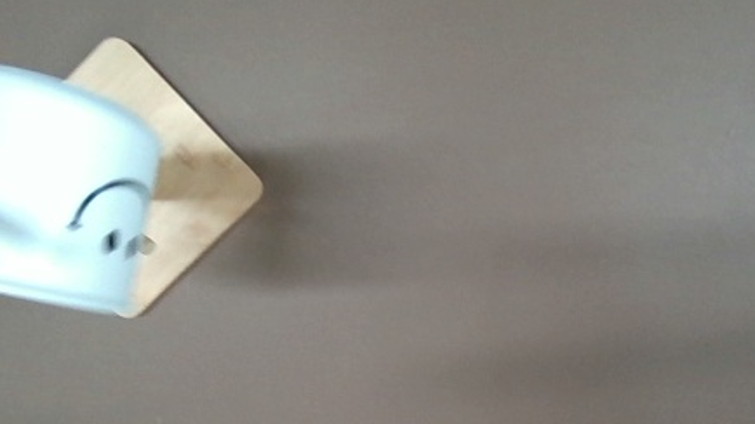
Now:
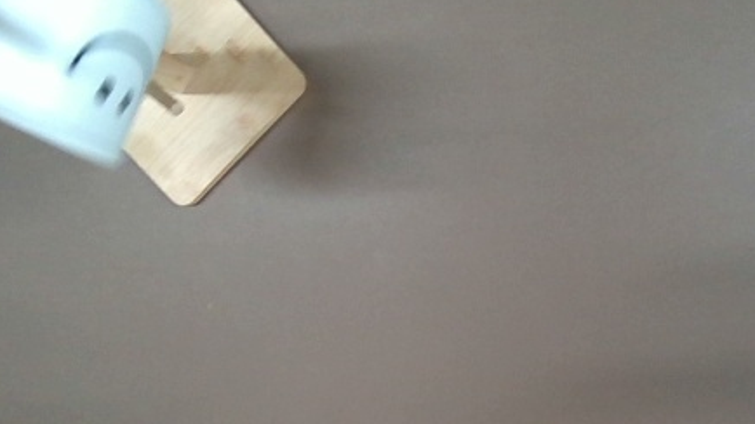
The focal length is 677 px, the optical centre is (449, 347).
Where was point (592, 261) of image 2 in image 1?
[558, 360]
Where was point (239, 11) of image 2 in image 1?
[189, 114]
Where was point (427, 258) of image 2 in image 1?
[393, 362]
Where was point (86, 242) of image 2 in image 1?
[12, 356]
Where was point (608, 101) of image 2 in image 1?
[569, 206]
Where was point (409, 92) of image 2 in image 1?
[372, 198]
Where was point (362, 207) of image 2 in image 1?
[325, 313]
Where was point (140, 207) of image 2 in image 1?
[76, 318]
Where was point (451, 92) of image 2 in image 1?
[415, 198]
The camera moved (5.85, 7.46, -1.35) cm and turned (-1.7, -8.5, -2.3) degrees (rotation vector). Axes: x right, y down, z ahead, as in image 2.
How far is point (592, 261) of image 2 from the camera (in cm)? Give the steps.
Same point in image 1: (558, 360)
Lens distortion: small
With the camera's turn undone = (558, 360) rotated by (1.7, 8.5, 2.3) degrees = (664, 347)
Shift in y = 347 - 261 = 86 px
Pixels from centre = 347 - 347 = 0 px
Depth = (focal length × move down - pixels from centre × move ahead) / shift = (677 × 7.46 - 0 × (-1.35)) / 86 = (5050.42 - 0) / 86 = 5050.42 / 86 = 58.7 cm
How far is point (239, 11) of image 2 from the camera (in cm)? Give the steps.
Same point in image 1: (189, 114)
Lens distortion: small
With the camera's turn undone = (189, 114) rotated by (1.7, 8.5, 2.3) degrees = (306, 94)
Shift in y = 94 - 11 = 83 px
Pixels from centre = 94 - 347 = -253 px
Depth = (focal length × move down - pixels from centre × move ahead) / shift = (677 × 7.46 - (-253) × (-1.35)) / 83 = (5050.42 - 341.55) / 83 = 4708.87 / 83 = 56.7 cm
